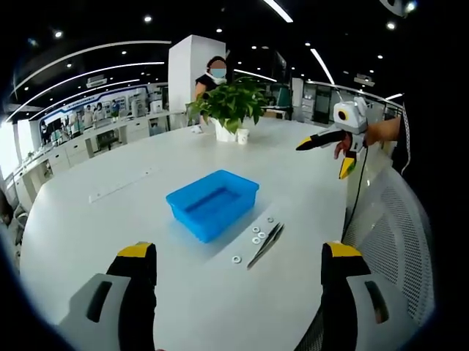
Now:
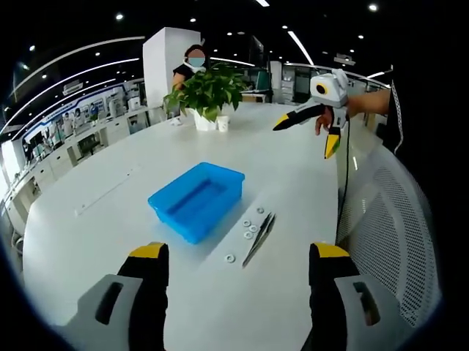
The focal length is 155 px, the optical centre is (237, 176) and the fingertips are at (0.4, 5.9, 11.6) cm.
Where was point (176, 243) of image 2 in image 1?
[188, 240]
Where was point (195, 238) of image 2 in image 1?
[206, 237]
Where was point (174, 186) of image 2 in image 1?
[191, 188]
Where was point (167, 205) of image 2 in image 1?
[184, 204]
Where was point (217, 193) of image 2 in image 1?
[231, 199]
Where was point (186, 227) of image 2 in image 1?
[199, 226]
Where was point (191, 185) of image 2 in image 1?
[208, 189]
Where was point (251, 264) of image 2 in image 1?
[256, 266]
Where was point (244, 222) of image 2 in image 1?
[254, 229]
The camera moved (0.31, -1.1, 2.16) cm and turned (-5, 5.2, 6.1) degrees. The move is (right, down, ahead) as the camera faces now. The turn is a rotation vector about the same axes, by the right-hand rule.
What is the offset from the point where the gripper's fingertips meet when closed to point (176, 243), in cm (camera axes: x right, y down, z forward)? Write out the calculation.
Match in image 1: (188, 240)
Lens distortion: too large to triangulate
Estimated depth ~ 23.7 cm
Right of the camera ~ -10.5 cm
Down from the camera ~ 11.7 cm
From the fingertips = (right, down, depth) - fingertips = (-10.5, 11.7, 23.7) - (0.4, 5.9, 11.6) = (-10.9, 5.8, 12.1) cm
Would the fingertips close on that exact spot? no
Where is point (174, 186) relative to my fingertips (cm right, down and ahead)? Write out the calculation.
Match in image 1: (191, 188)
Lens distortion: small
With the camera's turn undone = (191, 188) rotated by (5, -5.2, -6.1) degrees = (176, 180)
Shift in y = 180 - 186 = -6 px, too small to triangulate
Estimated depth ~ 30.2 cm
Right of the camera ~ -13.2 cm
Down from the camera ~ 2.2 cm
From the fingertips = (right, down, depth) - fingertips = (-13.2, 2.2, 30.2) - (0.4, 5.9, 11.6) = (-13.6, -3.7, 18.6) cm
Would the fingertips close on that exact spot? no
